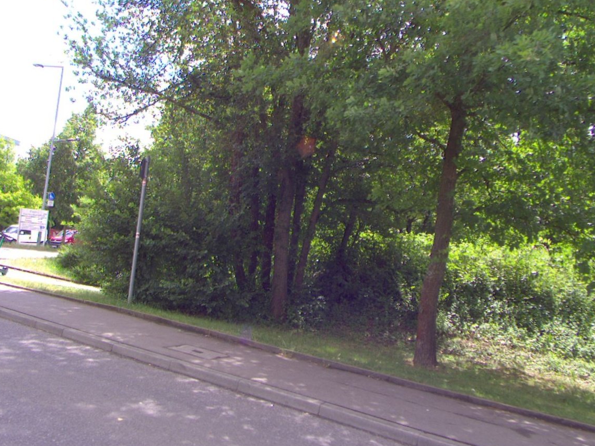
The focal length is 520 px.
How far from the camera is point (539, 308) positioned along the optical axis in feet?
39.4

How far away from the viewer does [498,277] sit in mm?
13191

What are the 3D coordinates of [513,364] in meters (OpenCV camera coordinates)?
(4.16, 2.66, 10.24)

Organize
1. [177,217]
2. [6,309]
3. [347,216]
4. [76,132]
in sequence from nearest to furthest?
[6,309]
[177,217]
[347,216]
[76,132]

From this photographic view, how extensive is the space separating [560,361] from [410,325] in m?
3.07

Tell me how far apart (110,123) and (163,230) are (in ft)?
9.77

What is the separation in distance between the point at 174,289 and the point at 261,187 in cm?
266

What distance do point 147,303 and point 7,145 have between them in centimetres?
4952

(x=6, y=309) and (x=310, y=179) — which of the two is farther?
(x=310, y=179)

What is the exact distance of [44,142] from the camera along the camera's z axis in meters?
29.6

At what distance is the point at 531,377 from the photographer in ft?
30.8

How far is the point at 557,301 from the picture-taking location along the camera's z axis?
11964 millimetres

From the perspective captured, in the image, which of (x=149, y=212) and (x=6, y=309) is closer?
(x=6, y=309)

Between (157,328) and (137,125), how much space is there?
5.87 metres

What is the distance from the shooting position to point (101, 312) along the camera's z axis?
888 cm

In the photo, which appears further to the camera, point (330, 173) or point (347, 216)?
point (347, 216)

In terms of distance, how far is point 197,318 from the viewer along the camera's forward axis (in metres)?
10.7

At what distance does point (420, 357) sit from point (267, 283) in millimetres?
4879

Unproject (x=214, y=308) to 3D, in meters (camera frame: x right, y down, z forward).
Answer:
(-1.77, 1.75, 10.71)

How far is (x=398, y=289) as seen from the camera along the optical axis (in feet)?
43.5

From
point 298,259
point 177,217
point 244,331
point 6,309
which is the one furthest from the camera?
point 298,259

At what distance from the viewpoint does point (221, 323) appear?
10.4m

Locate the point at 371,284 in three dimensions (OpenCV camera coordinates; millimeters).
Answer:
(1953, 1583, 13866)
